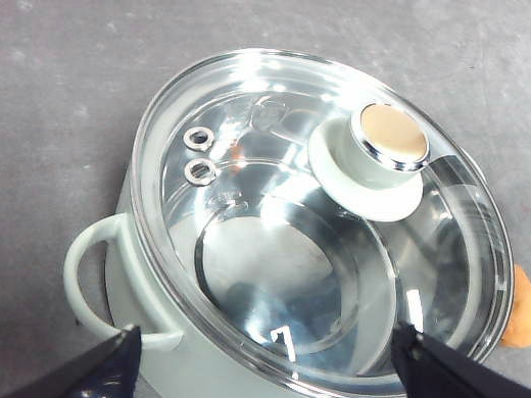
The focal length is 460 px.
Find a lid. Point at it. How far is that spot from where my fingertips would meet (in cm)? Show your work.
Where the fingertips would meet: pixel (267, 339), depth ≈ 13.3 cm
Lid: pixel (299, 285), depth ≈ 38.2 cm
Forward = object depth − fingertip depth = 38.2 − 13.3 = 24.9 cm
Right of the fingertips ≈ 2.6 cm
Down from the fingertips ≈ 0.6 cm
Total distance = √(forward² + right² + down²) = √(24.9² + 2.6² + 0.6²) = 25.0 cm
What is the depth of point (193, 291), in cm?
21.6
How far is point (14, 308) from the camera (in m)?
0.321
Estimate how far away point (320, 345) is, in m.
0.358
